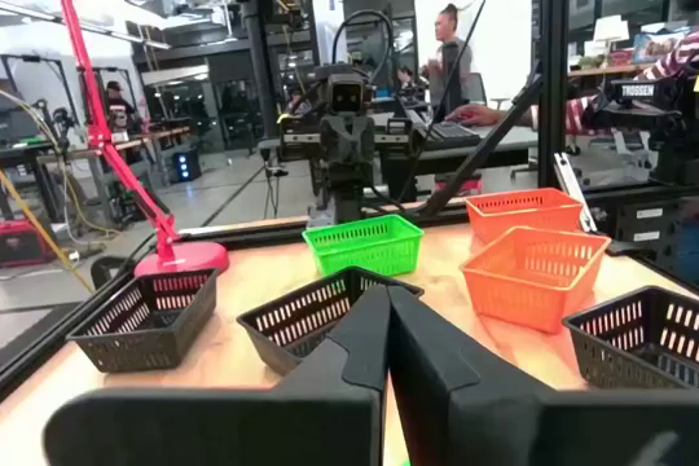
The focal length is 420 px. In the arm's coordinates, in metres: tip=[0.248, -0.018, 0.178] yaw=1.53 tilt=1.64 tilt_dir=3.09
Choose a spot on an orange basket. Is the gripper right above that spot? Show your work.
Orange basket: at (544, 291)
Spot straight below the gripper: below the picture
Error right in the picture ≈ 0.165 m
Error up in the picture ≈ 0.274 m
Picture right, in the arm's axes = (cos(yaw), sin(yaw)) = (cos(1.53), sin(1.53)) = (0.041, 0.999)
Picture up, in the arm's axes = (-sin(yaw), cos(yaw)) = (-0.999, 0.041)
Move = error right · picture right + error up · picture up = 0.165 · (0.041, 0.999) + 0.274 · (-0.999, 0.041) = (-0.267, 0.176) m
New position = tip + move = (0.248, -0.018) + (-0.267, 0.176) = (-0.019, 0.158) m
Distance to move = √((-0.267)² + 0.176²) = 0.320 m
Lined up (within 0.02 m)? 0.320 ≥ 0.02, so no
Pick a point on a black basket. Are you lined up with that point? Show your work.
Black basket: at (136, 335)
Spot straight below the gripper: below the picture
Error right in the picture ≈ -0.237 m
Error up in the picture ≈ 0.271 m
Picture right, in the arm's axes = (cos(yaw), sin(yaw)) = (cos(1.53), sin(1.53)) = (0.041, 0.999)
Picture up, in the arm's axes = (-sin(yaw), cos(yaw)) = (-0.999, 0.041)
Move = error right · picture right + error up · picture up = -0.237 · (0.041, 0.999) + 0.271 · (-0.999, 0.041) = (-0.280, -0.226) m
New position = tip + move = (0.248, -0.018) + (-0.280, -0.226) = (-0.032, -0.244) m
Distance to move = √((-0.280)² + (-0.226)²) = 0.360 m
Lined up (within 0.02 m)? 0.360 ≥ 0.02, so no
